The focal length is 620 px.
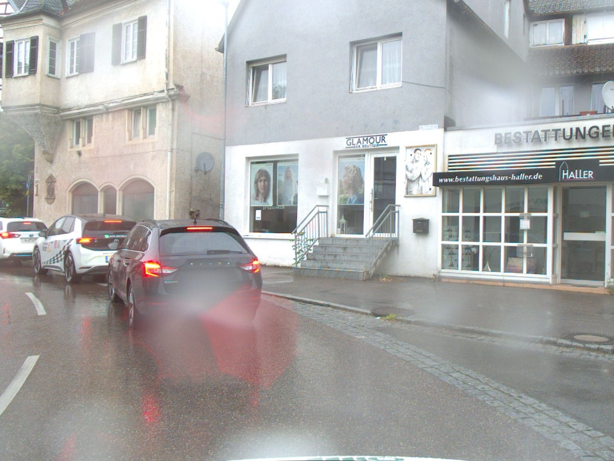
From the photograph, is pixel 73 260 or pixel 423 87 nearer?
pixel 73 260

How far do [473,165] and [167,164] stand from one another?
11.1 m

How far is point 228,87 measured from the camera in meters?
20.1

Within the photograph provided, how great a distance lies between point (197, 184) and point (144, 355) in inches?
605

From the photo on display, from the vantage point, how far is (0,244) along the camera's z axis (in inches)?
734

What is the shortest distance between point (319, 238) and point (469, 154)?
15.2 feet

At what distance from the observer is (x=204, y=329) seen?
8108 mm

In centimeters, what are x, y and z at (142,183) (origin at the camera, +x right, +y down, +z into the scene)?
(-612, -166, 2325)

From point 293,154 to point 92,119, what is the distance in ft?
36.1

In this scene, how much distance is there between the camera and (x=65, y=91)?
25771 mm

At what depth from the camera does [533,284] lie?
45.7 feet

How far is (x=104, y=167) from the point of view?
2458 centimetres

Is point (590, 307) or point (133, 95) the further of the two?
point (133, 95)

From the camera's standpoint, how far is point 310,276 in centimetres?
1583

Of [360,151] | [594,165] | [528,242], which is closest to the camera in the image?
[594,165]

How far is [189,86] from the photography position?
22282 mm

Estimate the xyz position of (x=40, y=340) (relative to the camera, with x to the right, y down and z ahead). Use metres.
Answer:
(-3.39, 1.34, 7.99)

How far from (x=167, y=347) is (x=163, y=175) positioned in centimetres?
1512

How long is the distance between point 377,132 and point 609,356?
10.3m

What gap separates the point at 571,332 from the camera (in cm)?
860

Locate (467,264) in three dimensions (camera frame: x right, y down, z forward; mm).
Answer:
(4030, 809, 15399)

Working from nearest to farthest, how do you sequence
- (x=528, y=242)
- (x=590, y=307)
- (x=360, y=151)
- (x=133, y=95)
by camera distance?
(x=590, y=307)
(x=528, y=242)
(x=360, y=151)
(x=133, y=95)

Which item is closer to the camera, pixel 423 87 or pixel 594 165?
pixel 594 165
